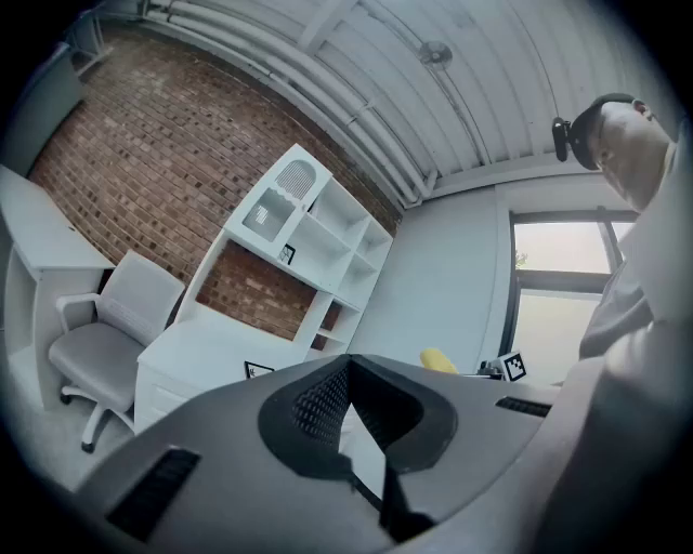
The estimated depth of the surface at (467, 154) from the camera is 120.3 centimeters.
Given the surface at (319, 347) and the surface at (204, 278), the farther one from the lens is the surface at (319, 347).
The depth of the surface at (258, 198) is 71.8 centimeters.
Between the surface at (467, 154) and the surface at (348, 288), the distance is 180.2 centimeters.
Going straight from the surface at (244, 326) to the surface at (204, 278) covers 37.6 centimeters.
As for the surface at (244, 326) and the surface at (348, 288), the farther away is the surface at (348, 288).
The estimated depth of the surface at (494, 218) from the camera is 107.2 centimeters.
